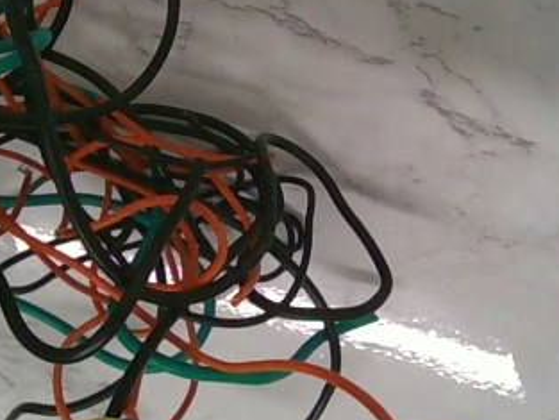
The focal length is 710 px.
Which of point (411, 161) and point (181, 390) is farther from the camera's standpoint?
point (181, 390)

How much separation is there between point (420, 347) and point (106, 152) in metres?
0.095

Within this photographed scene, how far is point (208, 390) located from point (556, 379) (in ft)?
0.309

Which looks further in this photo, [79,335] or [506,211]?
[79,335]

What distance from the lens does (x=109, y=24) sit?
178 millimetres

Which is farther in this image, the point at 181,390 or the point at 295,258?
the point at 181,390

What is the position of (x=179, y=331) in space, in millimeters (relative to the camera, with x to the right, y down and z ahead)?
(-27, 33, 191)

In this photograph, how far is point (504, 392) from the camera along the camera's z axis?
18.8 centimetres

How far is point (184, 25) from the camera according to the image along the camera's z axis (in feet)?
0.575

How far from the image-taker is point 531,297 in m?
0.180

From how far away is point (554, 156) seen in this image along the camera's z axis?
0.169m

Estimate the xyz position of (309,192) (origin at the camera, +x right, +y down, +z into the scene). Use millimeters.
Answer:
(8, -5, 179)

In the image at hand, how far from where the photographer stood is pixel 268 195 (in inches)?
5.97

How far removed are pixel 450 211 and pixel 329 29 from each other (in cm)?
5.4

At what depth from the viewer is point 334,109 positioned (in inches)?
6.88

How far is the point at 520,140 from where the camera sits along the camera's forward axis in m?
0.169

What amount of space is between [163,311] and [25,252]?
0.272 feet

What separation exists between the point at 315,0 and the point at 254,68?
2.2 centimetres

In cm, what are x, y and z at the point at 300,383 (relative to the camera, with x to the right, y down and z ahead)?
(0.6, 4.8, 19.7)

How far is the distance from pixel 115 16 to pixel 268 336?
94mm

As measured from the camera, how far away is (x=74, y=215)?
0.122 m
